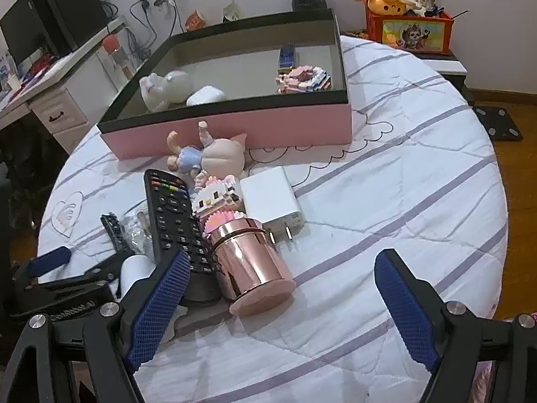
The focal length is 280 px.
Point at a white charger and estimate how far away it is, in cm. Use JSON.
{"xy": [269, 198], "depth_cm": 21.2}
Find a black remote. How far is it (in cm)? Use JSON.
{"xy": [173, 223], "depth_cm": 20.3}
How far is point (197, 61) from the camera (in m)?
0.431
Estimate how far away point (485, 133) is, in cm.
23.8
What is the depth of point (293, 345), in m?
0.156
